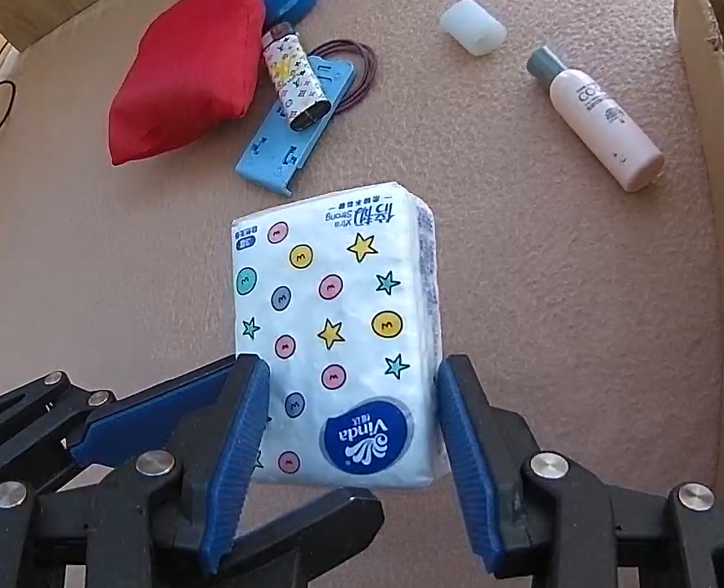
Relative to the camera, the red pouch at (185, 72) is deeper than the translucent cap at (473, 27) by 3 cm.
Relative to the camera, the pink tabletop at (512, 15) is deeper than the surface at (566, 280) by 3 cm.
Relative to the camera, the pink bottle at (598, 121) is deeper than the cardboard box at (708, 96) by 3 cm.
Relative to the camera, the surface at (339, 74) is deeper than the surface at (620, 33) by 5 cm.
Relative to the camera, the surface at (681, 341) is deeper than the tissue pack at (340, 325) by 3 cm.
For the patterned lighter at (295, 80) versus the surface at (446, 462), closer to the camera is the surface at (446, 462).
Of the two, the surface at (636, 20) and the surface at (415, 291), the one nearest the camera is the surface at (415, 291).
